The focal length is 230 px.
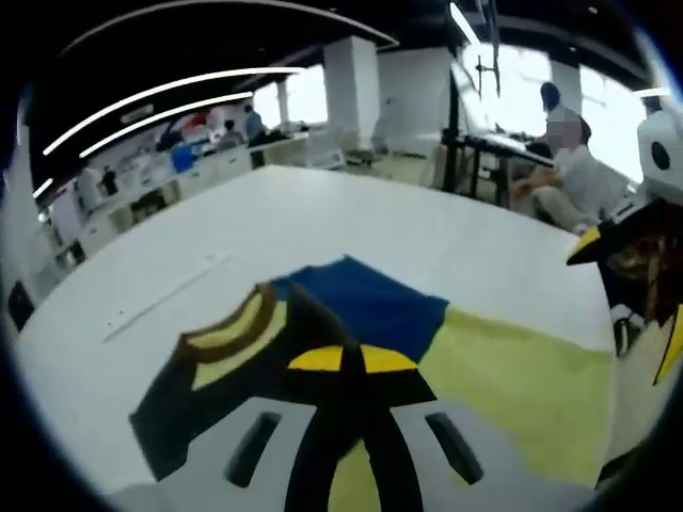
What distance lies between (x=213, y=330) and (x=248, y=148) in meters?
2.322

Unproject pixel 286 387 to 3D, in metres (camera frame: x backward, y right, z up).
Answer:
(-0.073, -0.024, -0.052)

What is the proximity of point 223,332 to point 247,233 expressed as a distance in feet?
0.776

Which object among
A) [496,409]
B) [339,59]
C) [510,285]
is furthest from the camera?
[339,59]

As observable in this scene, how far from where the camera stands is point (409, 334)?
0.191m

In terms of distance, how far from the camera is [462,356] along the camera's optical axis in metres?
0.167

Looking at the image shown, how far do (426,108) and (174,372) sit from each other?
4.519 metres

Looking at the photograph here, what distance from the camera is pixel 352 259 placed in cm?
29.5

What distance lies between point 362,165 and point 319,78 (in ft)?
8.351

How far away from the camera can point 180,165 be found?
160.0cm

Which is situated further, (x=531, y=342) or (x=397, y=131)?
(x=397, y=131)

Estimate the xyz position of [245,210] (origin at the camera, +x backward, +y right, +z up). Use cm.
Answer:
(-49.4, -24.7, 9.6)

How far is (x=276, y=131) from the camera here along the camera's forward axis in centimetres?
228.4

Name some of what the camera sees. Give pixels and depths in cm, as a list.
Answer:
- blue panel (369, 304): 22.6 cm

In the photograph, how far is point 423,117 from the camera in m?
3.518

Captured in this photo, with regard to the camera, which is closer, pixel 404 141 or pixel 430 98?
pixel 430 98

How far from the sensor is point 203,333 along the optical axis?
19.9 cm

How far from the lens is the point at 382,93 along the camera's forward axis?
12.032 feet
